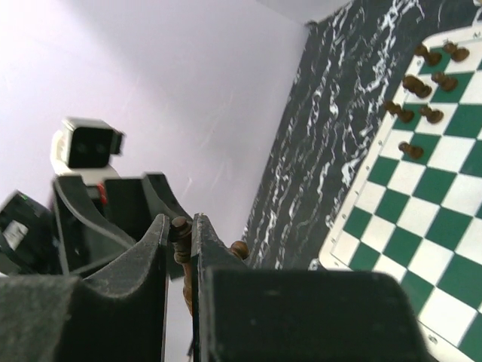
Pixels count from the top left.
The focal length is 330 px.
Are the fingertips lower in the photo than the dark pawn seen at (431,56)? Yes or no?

yes

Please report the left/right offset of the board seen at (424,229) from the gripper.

24.6 cm right

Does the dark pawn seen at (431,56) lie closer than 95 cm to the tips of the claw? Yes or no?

yes

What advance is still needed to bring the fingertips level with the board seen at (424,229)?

roughly 9.7 cm

